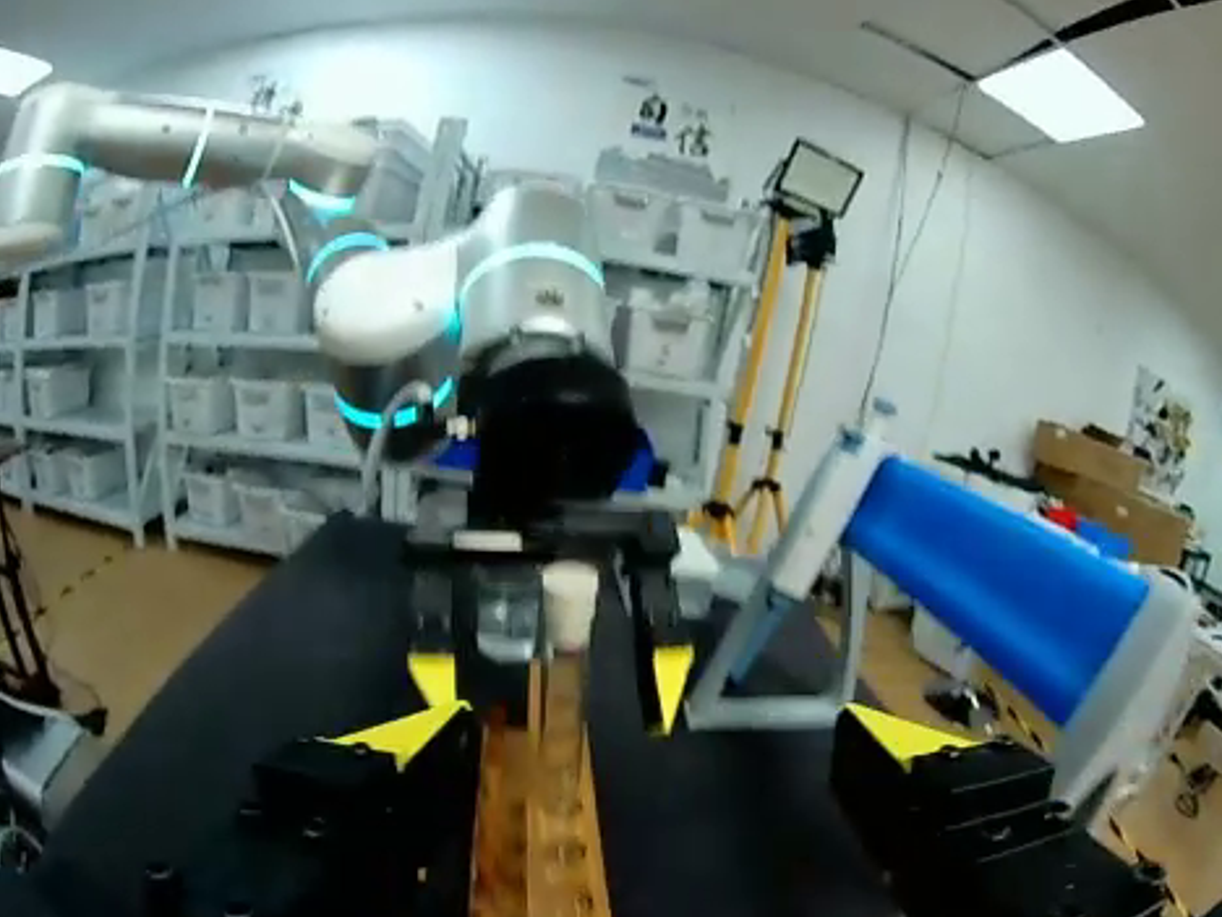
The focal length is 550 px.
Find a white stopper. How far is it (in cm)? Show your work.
Location: (570, 583)
Opposite edges: (569, 563), (569, 651)
Span in pixels = 651 - 563 = 88 px
Real span ≈ 3.5 cm
Distance from the camera = focal length * real span / span in pixels = 550 * 3.5 / 88 = 21.9 cm
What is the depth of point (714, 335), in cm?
226.1
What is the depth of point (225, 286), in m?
1.515
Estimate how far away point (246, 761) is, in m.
0.287
